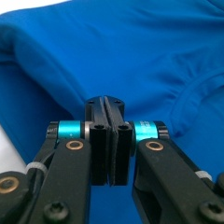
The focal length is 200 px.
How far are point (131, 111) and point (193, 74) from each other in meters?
0.101

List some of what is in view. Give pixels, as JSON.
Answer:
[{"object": "ribbed collar band", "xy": [209, 86]}]

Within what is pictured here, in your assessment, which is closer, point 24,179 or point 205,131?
point 24,179

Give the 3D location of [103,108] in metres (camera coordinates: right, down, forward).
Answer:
(-0.005, -0.002, 0.102)

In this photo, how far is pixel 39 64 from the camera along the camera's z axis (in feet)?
0.493

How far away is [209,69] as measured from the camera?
0.257 metres

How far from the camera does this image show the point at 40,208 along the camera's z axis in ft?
0.150

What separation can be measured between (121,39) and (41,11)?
89 mm

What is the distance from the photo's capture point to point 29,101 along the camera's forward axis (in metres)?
0.157

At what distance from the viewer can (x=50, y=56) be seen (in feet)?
0.504

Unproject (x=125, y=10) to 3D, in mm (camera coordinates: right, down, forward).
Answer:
(16, -123, 250)

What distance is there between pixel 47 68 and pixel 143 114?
0.096 meters

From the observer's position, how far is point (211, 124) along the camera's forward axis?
22.7 centimetres

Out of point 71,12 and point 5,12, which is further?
point 71,12

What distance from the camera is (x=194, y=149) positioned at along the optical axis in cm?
20.3

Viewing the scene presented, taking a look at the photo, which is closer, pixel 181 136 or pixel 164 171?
pixel 164 171

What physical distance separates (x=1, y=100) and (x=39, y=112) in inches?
1.22

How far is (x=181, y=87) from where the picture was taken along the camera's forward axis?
0.736 feet
